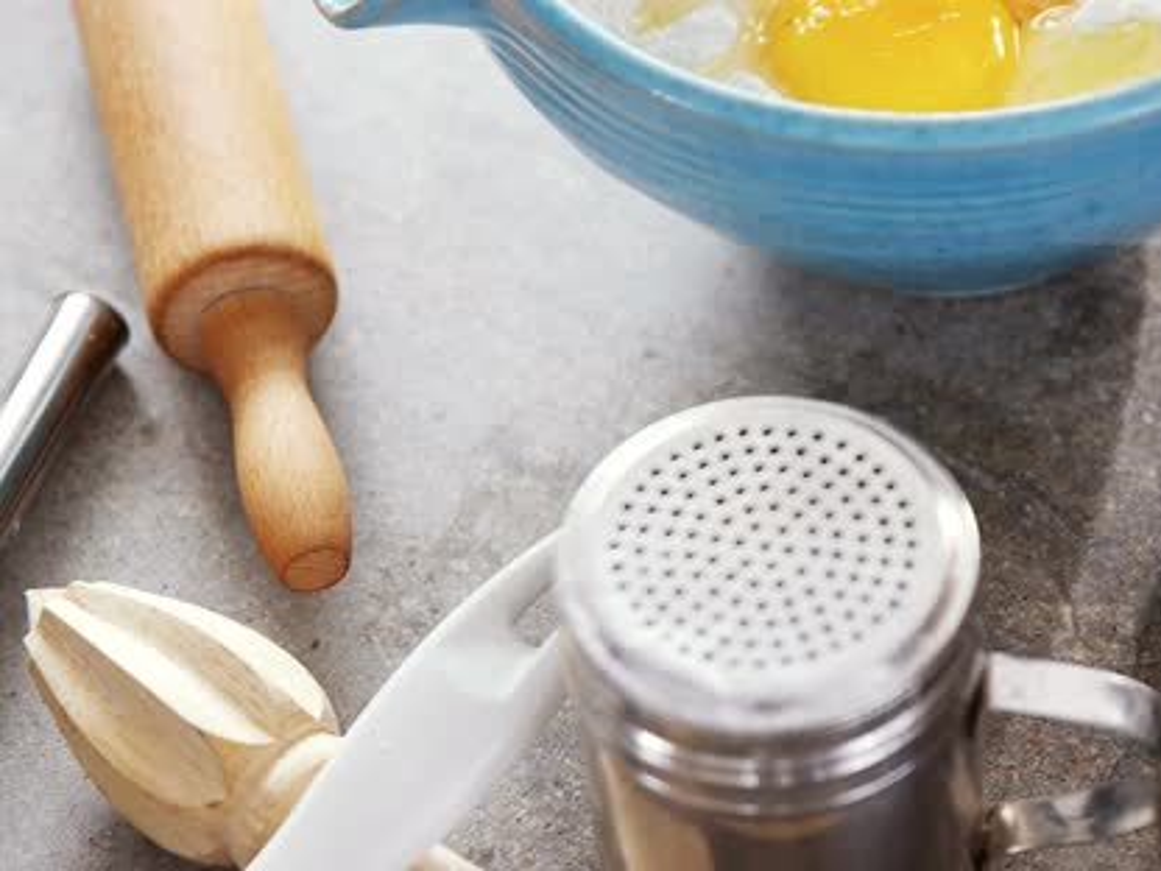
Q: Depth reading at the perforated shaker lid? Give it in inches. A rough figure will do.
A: about 23 inches
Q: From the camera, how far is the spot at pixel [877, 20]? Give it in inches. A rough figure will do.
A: about 29 inches
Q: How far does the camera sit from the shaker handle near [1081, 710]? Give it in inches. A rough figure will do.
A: about 23 inches
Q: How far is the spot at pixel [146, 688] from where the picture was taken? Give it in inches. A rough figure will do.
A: about 25 inches
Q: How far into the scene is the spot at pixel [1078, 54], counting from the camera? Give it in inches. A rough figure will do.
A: about 29 inches
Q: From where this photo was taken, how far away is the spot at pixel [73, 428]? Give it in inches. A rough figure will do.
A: about 30 inches
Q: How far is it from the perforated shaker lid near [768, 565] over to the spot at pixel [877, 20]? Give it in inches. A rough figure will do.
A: about 8 inches
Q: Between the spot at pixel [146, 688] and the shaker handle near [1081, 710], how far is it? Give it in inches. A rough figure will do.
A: about 8 inches
